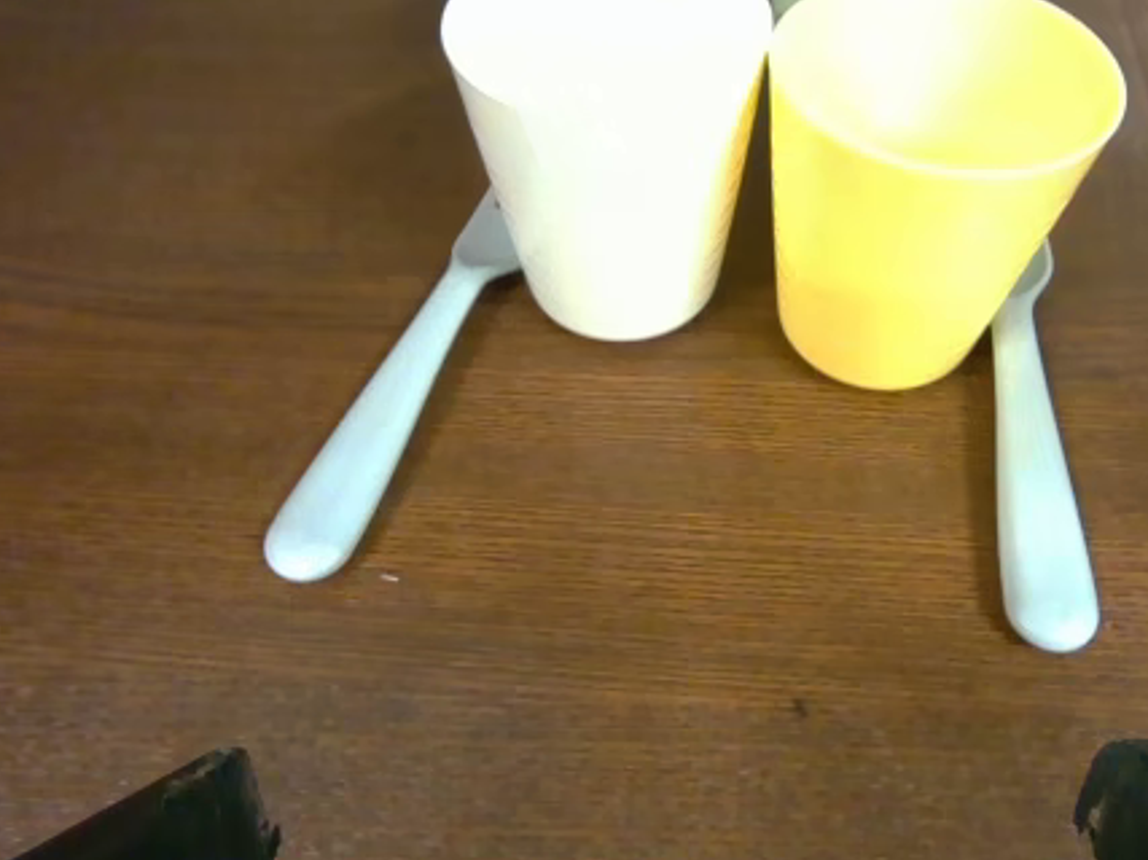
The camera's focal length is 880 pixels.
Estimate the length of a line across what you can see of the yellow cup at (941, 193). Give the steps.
Real span ~ 6.5 cm
Edges: (775, 193), (1071, 193)
Span in the image = 1071 - 775 = 296 px
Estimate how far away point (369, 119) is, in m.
0.315
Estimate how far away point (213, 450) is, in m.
0.235
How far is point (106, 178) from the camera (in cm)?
29.7
